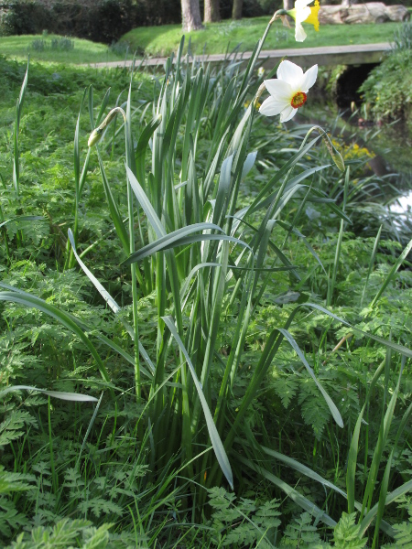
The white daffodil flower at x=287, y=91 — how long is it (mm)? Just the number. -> 68
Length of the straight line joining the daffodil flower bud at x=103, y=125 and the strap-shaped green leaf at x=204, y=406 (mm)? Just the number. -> 317
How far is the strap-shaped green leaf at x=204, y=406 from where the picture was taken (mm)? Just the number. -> 658
